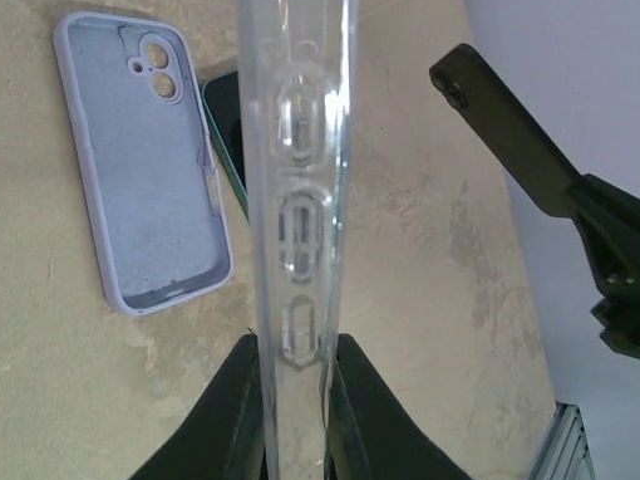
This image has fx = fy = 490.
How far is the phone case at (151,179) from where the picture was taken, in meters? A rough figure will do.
0.26
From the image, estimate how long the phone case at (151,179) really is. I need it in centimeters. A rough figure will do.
15
